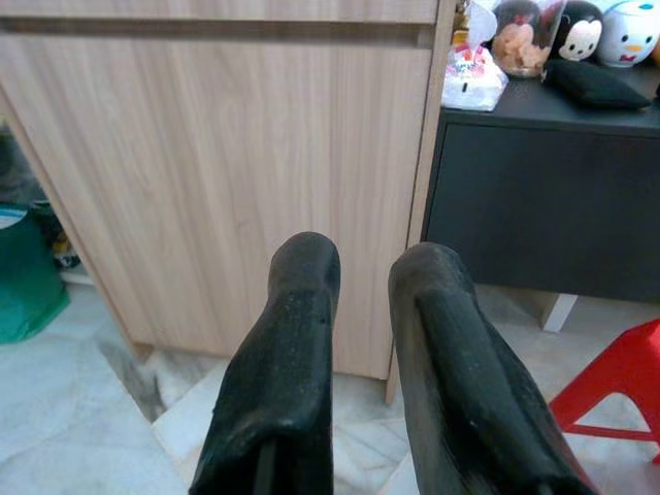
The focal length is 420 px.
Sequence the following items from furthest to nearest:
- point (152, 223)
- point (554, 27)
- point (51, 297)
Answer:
point (51, 297) → point (554, 27) → point (152, 223)

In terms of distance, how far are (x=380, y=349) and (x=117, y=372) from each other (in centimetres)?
60.8

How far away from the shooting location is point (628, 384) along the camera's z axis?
483 mm

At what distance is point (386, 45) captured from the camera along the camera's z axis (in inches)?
16.77

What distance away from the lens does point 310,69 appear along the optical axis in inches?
17.87

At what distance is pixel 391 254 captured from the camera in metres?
0.613

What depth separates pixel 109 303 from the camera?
2.672 ft

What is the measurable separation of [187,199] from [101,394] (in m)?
0.566

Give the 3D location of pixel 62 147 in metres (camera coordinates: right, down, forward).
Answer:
(-0.382, -0.140, 0.585)

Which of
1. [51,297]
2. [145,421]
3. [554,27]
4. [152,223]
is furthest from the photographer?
[51,297]

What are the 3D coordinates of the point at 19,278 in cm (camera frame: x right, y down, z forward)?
(-73.9, 7.3, 97.8)

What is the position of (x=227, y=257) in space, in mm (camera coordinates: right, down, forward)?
(-172, 15, 677)

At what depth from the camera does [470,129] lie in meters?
0.641

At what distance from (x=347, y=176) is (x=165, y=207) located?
0.286 metres

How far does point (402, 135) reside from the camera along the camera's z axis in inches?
19.25

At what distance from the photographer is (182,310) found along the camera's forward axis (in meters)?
0.796

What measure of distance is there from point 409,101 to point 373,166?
9.3 cm

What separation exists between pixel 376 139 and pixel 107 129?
14.00 inches

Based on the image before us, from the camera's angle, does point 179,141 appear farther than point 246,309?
No

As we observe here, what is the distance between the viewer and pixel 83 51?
0.483 m

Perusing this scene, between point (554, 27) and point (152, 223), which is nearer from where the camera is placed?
point (152, 223)

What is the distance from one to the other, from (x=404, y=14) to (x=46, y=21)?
0.398 meters

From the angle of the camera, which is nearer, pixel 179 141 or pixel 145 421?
pixel 179 141
